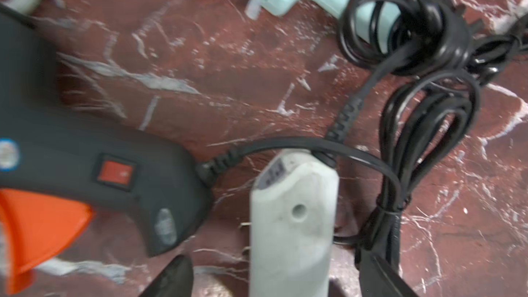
Query: What move in the plane at right angles to the fingers makes the tool tip face the black glue gun at (x=41, y=149) head-on?
Result: left: 9.2 cm and up: 3.7 cm
Query: how far till the fingertips are even with the black glue gun at (x=41, y=149)
Result: approx. 1.9 cm
